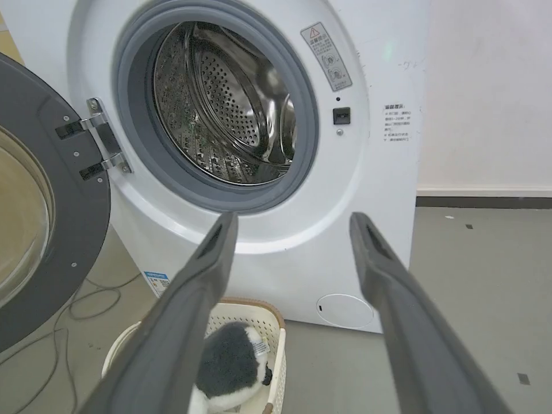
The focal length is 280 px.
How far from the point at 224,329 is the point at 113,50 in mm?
513

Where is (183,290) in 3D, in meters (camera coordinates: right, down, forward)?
(-0.025, 0.023, 0.077)

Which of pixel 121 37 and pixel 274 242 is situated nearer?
pixel 121 37

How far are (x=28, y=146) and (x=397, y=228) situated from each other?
0.559m

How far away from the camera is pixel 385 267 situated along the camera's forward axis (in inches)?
3.33

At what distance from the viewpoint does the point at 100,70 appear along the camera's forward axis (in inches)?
17.69

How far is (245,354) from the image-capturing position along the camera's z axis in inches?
19.88

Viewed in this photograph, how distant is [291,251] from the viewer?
20.36 inches

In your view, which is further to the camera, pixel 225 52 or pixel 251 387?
pixel 225 52

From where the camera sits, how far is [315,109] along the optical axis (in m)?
0.383

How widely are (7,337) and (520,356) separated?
90.9 centimetres

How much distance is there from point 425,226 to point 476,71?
0.452 m

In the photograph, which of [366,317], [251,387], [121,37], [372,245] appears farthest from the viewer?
[366,317]

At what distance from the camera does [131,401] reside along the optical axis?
53 millimetres

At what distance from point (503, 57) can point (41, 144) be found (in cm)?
98.0

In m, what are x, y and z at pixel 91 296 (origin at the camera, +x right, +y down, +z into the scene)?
(-0.585, 0.283, 0.904)

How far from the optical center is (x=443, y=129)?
0.788 m

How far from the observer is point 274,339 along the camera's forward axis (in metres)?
0.516

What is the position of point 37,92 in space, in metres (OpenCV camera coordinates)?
(-0.348, -0.167, 0.411)

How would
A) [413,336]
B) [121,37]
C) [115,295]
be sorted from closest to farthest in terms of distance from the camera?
[413,336] < [121,37] < [115,295]

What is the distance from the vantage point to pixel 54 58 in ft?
1.447

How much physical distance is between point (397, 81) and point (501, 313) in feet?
1.938

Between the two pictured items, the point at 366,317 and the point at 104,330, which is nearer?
the point at 366,317
